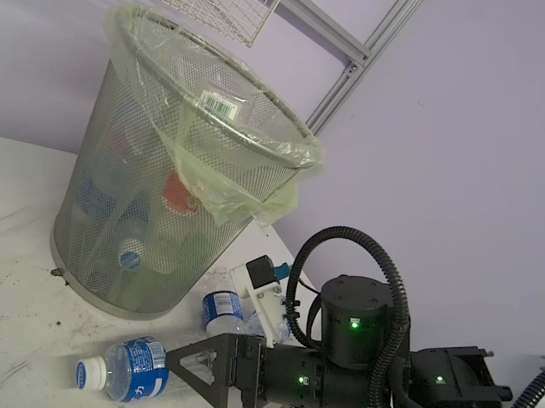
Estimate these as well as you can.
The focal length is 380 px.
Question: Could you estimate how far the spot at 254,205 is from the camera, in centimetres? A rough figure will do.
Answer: 39 cm, roughly.

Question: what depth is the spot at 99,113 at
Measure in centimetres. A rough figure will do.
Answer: Its depth is about 39 cm.

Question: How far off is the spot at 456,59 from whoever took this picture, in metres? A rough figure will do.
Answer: The depth is 0.87 m.

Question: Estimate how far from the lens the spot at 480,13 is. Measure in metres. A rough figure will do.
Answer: It's 0.86 m away.

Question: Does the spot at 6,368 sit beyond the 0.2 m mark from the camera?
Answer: Yes

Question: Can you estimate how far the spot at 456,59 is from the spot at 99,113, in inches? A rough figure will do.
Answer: It comes to 28 in.

